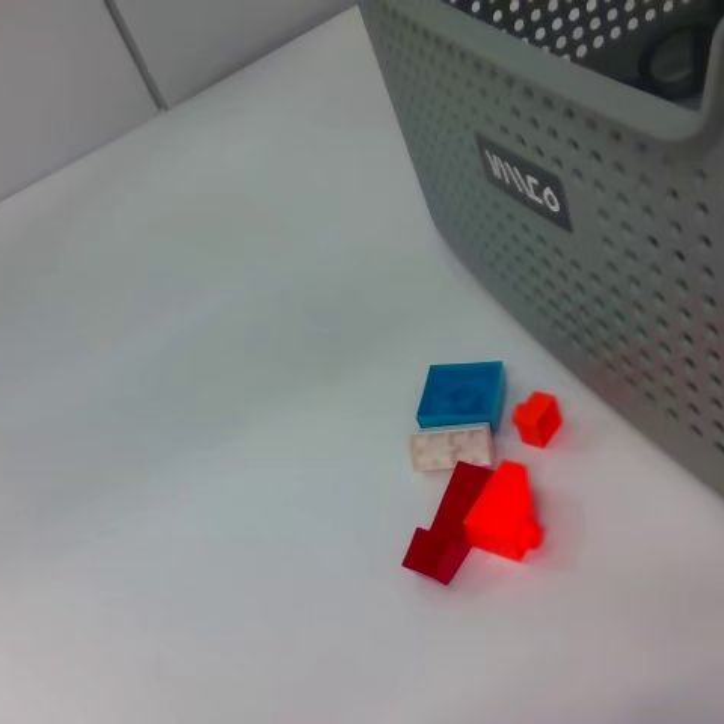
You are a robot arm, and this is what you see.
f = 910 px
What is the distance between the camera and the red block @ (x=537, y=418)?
35 centimetres.
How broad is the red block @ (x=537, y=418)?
2 centimetres.
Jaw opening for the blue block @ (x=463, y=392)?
3 centimetres.
